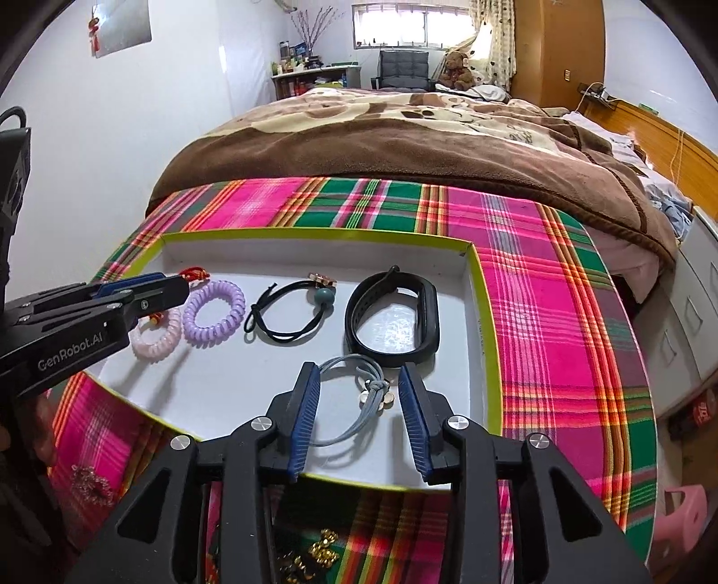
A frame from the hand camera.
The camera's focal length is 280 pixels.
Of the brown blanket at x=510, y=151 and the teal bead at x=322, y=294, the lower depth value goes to the teal bead.
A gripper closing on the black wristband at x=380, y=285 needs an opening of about 54 millimeters.
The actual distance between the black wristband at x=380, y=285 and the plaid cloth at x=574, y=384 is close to 147 millimeters.
